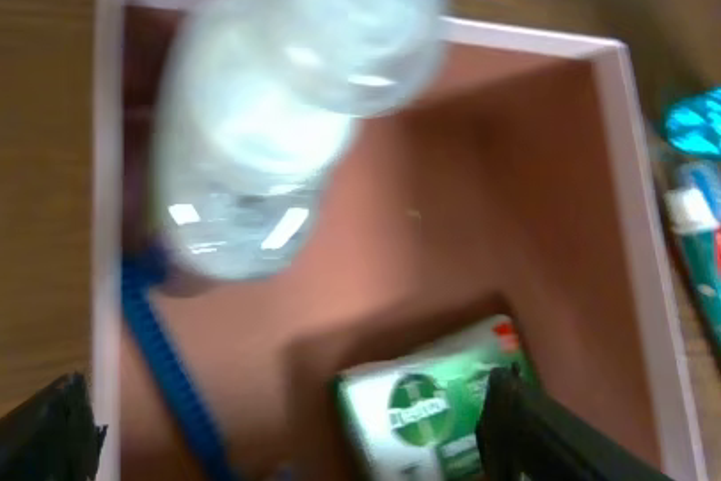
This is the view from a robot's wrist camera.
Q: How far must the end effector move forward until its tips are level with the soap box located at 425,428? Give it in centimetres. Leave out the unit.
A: 9.5
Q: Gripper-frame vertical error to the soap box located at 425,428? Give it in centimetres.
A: down by 11.1
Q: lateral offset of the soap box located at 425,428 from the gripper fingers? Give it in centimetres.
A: right by 5.3
